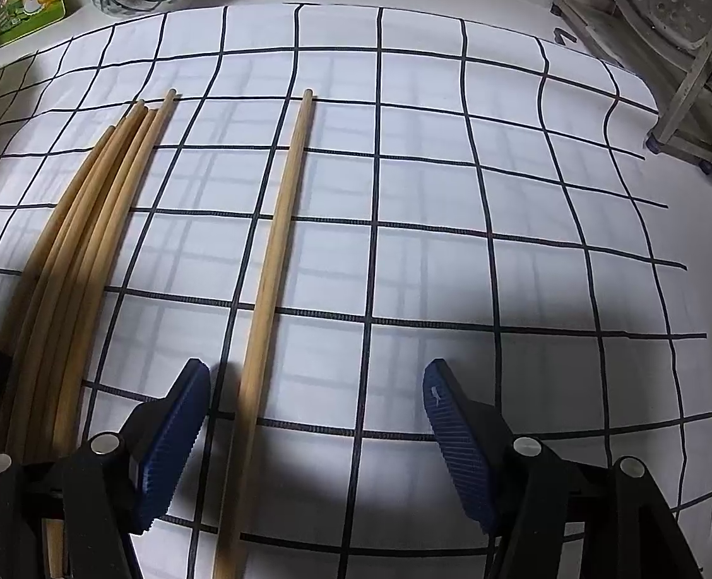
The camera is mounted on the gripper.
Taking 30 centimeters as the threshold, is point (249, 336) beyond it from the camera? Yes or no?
no
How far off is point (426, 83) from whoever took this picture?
about 18.9 centimeters
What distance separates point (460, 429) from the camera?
about 9.0 centimeters
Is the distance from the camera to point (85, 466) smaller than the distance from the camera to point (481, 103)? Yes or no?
yes
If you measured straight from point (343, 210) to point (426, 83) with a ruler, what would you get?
about 10.0 centimeters
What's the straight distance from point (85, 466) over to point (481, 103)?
about 22.6 centimeters
